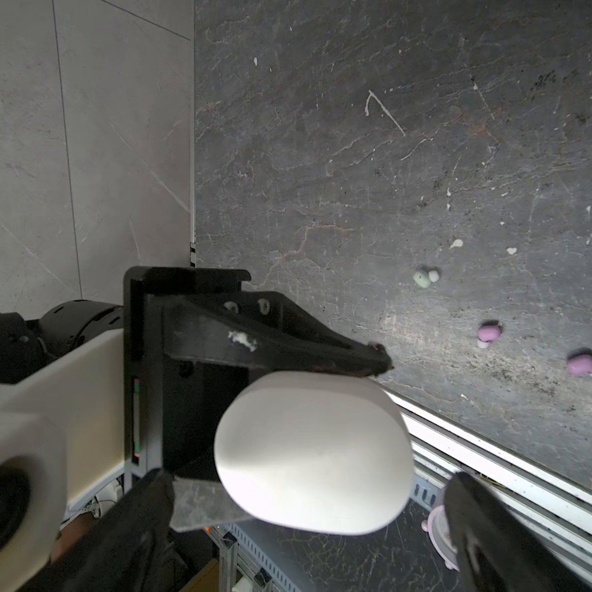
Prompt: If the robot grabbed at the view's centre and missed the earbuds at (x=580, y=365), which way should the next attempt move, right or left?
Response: right

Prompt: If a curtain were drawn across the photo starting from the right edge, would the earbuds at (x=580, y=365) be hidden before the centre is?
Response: yes

